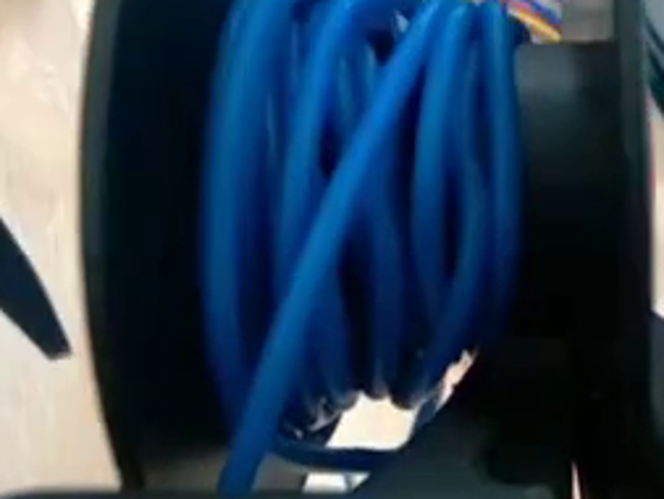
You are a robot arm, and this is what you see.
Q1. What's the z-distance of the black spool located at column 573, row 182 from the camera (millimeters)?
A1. About 89 millimeters from the camera.

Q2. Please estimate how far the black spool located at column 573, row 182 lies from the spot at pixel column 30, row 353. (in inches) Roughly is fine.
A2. 10 inches or so.

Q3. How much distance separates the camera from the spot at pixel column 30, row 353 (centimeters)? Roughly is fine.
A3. Looks like 32 centimeters.

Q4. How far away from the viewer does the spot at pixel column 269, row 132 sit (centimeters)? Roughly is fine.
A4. Somewhere near 9 centimeters.

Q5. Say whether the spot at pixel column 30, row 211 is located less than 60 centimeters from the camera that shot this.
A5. yep

